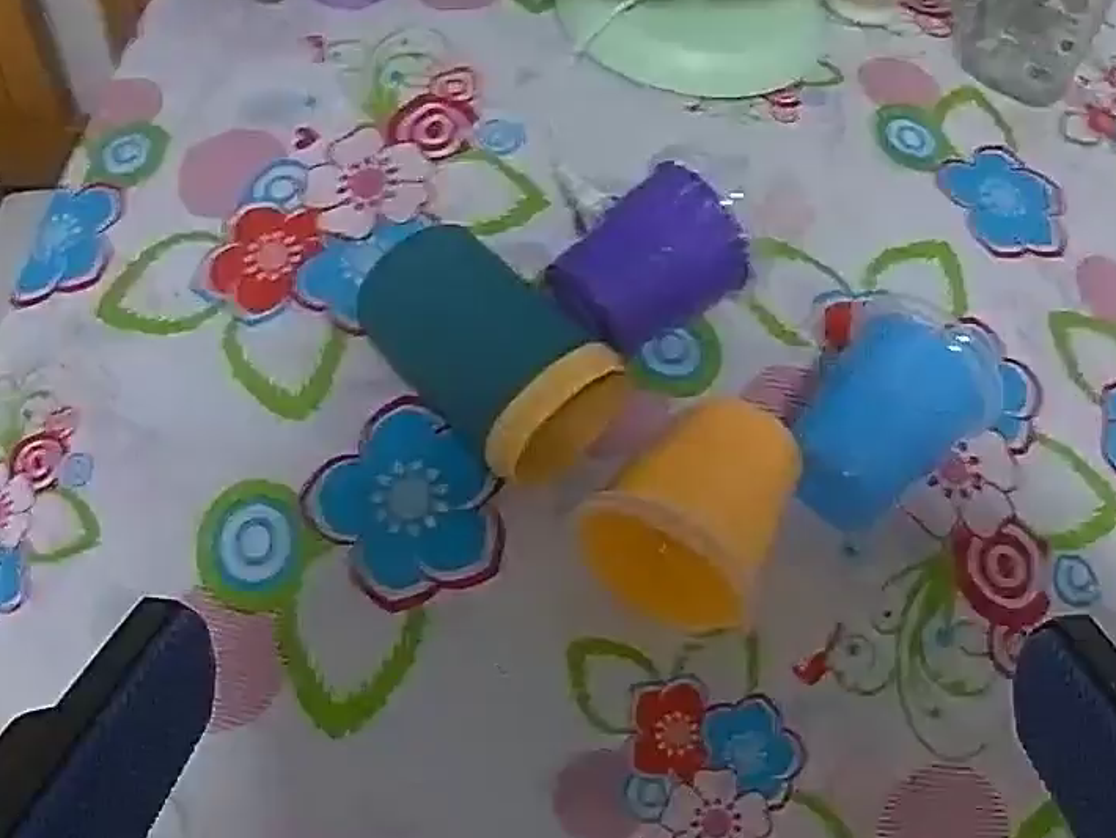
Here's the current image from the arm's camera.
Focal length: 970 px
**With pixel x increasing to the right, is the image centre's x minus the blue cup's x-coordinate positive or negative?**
negative

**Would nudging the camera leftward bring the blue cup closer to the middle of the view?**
no

